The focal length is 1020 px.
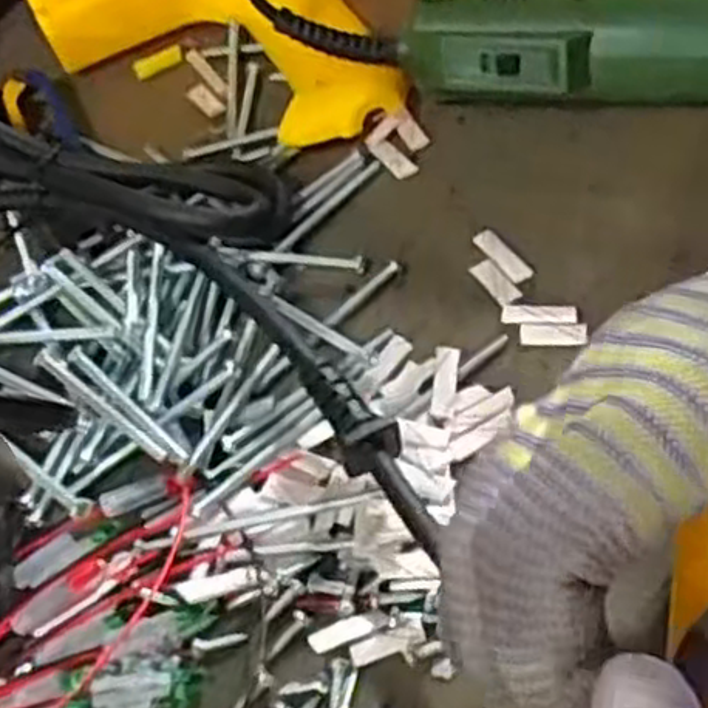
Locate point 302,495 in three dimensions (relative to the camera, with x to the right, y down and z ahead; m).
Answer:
(-0.014, 0.041, 0.298)

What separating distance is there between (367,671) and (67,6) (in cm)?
27.9

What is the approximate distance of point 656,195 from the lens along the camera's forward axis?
1.088 feet

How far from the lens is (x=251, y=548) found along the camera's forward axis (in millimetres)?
292

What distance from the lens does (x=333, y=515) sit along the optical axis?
0.960 ft

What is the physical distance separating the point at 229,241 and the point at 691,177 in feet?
0.509

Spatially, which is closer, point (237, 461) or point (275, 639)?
point (275, 639)

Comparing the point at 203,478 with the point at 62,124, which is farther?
the point at 62,124

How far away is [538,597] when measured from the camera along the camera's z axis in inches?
6.30

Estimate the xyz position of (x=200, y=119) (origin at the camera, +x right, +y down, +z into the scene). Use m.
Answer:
(-0.056, -0.088, 0.404)

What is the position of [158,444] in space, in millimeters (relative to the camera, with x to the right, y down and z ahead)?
(-55, 26, 309)

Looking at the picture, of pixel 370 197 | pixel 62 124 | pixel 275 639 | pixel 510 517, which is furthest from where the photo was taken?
pixel 62 124

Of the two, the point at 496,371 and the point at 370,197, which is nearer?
the point at 496,371

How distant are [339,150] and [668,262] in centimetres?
12.5

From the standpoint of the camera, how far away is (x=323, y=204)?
0.356 metres

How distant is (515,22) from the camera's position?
1.113 feet

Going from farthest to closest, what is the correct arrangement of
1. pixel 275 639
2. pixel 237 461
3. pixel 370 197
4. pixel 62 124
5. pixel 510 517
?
pixel 62 124 → pixel 370 197 → pixel 237 461 → pixel 275 639 → pixel 510 517

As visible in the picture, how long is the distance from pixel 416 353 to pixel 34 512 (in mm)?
119

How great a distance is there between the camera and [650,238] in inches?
12.75

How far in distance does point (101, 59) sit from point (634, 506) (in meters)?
0.329

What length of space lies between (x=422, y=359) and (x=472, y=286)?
32mm

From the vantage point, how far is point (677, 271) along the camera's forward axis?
0.318 meters

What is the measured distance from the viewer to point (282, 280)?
1.137ft
